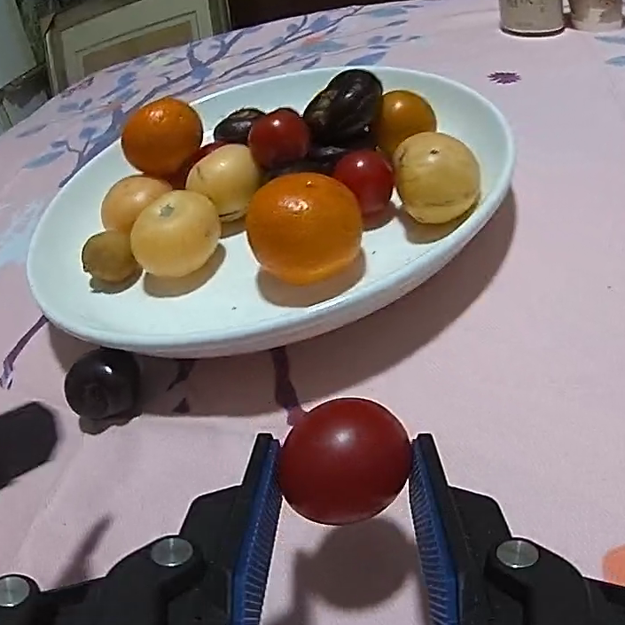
### Planning a pinch grasp on the brownish-yellow fruit near 439,174: how wide is it? I need it in m. A rough figure will do. Number only.
0.04

### Check which of the brownish-yellow fruit near 439,174 and the red tomato near 345,458 is farther from the camera.
brownish-yellow fruit

### Tell me the width of the red tomato near 345,458 in the real world. I need it in m. A rough figure will do. Number only.
0.03

### Could you work out the distance between the white plate near 227,310 and the red tomato near 345,458? I need it in m. A rough figure will do. Number only.
0.13

